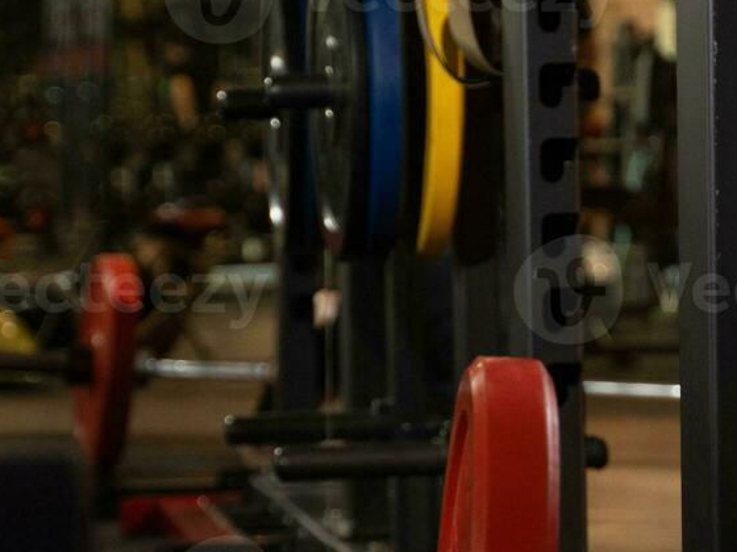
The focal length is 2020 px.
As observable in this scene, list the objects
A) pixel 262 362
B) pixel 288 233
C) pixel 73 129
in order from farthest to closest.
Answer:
pixel 73 129, pixel 262 362, pixel 288 233

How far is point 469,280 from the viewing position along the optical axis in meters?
3.13

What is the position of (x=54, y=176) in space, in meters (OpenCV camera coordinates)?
(-1.47, -0.46, 9.62)

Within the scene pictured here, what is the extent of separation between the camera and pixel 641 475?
477cm

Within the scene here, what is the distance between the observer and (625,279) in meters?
8.52

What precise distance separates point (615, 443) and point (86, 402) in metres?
1.65

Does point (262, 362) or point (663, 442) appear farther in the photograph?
point (262, 362)

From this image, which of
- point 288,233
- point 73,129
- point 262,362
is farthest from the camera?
point 73,129

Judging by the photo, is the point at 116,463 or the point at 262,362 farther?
the point at 262,362

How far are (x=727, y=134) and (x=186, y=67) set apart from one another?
9.16m

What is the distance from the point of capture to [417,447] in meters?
2.92

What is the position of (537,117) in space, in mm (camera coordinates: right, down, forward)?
(187, -175, 2237)

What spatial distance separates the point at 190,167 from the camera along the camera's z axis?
10782mm

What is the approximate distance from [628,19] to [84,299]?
207 inches

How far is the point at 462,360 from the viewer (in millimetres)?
3094

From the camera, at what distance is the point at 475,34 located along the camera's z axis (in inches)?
104

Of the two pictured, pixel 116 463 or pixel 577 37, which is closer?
pixel 577 37

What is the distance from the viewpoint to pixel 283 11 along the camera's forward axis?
12.2 feet

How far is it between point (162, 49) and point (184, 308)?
449 centimetres

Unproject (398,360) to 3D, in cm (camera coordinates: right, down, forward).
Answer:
(6, 16, 379)

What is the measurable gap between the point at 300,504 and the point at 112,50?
21.4 ft

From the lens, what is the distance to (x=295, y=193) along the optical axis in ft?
12.6

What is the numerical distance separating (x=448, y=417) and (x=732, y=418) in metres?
1.63
